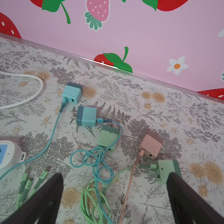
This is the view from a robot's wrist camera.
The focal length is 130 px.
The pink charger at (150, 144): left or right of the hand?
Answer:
Right
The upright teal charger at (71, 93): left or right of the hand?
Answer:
Left
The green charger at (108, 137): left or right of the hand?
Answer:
Left
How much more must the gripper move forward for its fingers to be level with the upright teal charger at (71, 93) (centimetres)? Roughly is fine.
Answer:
25 cm
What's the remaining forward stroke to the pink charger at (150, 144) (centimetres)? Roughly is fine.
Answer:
16 cm
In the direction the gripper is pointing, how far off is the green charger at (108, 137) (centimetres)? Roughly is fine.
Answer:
16 cm
